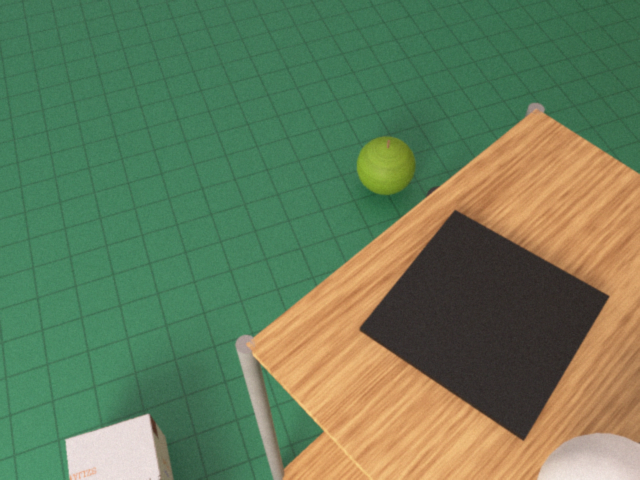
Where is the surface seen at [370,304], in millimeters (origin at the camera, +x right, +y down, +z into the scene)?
(27, 35, 353)

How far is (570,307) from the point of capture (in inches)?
13.62

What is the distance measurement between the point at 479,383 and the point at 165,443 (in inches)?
13.62

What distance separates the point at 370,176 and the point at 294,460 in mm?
299

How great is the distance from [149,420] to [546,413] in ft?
1.082

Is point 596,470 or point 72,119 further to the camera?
point 72,119

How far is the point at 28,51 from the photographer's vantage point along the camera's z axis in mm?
873

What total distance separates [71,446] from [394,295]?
318 millimetres

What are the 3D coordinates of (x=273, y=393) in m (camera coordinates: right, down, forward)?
(-0.043, 0.142, 0.604)

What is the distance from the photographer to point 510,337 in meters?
0.337

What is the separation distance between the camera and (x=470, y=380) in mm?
324

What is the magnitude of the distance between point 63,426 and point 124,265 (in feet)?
0.565

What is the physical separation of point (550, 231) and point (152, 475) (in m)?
0.345

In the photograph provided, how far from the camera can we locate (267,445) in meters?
0.472

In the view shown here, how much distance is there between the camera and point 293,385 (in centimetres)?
32.8

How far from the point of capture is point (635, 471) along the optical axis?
0.814 ft

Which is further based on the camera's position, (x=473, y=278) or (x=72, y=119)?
(x=72, y=119)

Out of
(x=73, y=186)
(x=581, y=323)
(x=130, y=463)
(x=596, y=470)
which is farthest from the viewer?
(x=73, y=186)

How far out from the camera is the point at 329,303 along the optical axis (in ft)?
1.159

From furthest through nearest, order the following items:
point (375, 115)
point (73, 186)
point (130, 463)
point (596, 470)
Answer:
point (375, 115), point (73, 186), point (130, 463), point (596, 470)

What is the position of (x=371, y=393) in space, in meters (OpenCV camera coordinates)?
(0.026, 0.076, 0.325)

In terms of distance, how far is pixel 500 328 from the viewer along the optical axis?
340mm
